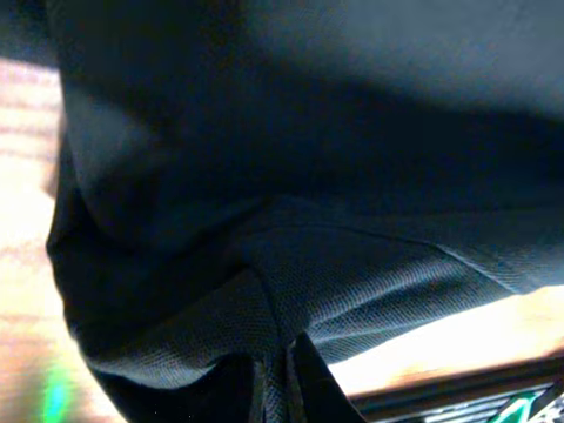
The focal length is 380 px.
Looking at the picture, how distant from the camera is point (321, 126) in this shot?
12.6cm

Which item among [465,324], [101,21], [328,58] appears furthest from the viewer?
[465,324]

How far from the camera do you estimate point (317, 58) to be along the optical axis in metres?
0.11

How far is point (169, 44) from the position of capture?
0.10m

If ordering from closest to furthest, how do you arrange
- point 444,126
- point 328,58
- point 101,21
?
1. point 101,21
2. point 328,58
3. point 444,126

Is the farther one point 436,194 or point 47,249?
point 436,194

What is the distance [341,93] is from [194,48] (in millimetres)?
47

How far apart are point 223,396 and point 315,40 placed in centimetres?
9.3

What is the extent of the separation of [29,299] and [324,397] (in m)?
0.13

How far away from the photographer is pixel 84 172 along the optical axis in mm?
112

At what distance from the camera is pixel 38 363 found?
17.0 centimetres

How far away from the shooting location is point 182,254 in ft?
0.42

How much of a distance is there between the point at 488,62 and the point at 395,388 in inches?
9.96

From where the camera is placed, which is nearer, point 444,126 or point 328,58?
point 328,58

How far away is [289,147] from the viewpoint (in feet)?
0.41

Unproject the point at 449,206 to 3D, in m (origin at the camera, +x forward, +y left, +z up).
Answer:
(0.156, -0.068, 0.002)

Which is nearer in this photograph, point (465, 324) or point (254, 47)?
point (254, 47)

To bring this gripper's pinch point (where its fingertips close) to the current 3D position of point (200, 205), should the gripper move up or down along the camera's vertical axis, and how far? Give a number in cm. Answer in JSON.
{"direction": "up", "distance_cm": 3.6}

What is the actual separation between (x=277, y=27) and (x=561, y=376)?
40.2 centimetres

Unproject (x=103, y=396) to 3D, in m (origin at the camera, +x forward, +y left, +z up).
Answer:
(0.199, 0.095, -0.098)

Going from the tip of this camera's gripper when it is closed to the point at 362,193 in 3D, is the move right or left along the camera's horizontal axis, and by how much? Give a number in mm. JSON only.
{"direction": "right", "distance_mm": 33}

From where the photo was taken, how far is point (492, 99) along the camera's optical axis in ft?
0.47

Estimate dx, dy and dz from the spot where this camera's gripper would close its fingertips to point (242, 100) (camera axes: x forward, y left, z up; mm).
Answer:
(17, 9, 66)

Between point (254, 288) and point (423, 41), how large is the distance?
92mm

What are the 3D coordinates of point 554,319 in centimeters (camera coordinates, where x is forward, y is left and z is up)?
(29.7, -21.1, -8.4)

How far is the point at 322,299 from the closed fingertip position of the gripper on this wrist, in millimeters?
24

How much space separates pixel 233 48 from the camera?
10.2 cm
